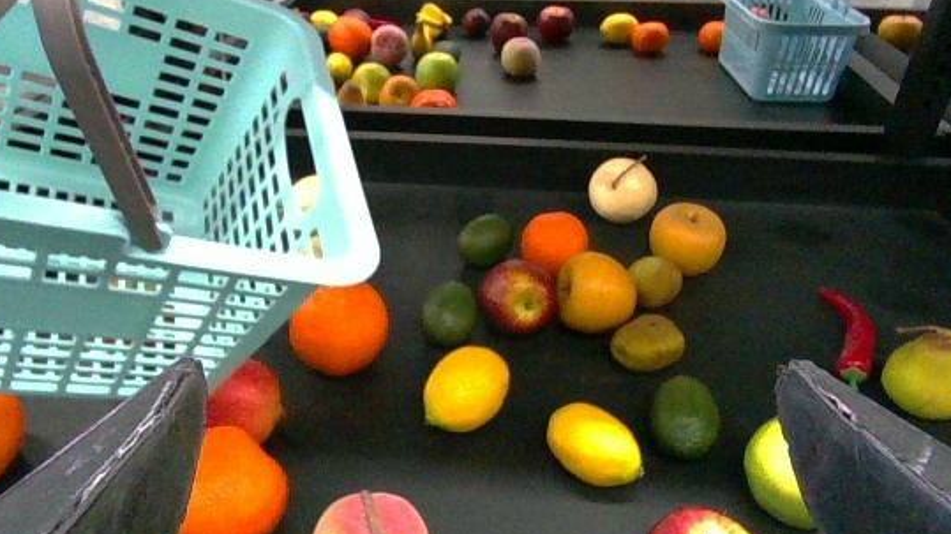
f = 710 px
Which of the lemon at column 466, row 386 or the rounder yellow fruit at column 771, row 480 leaves more empty space between itself and the top of the image?
A) the lemon
B) the rounder yellow fruit
Answer: B) the rounder yellow fruit
Would cropping away the left half of the photo leave the dark green round fruit at column 685, row 413 in it?
A) no
B) yes
Answer: B) yes
Which direction should the lemon be nudged, left or right, to bring it sideways toward the dark green round fruit at column 685, row 413 in the picture?
A) left
B) right
Answer: B) right
If I tell you to grab whichever is farther right in the image, which do you take, the rounder yellow fruit at column 771, row 480 or the lemon?
A) the lemon
B) the rounder yellow fruit
Answer: B) the rounder yellow fruit
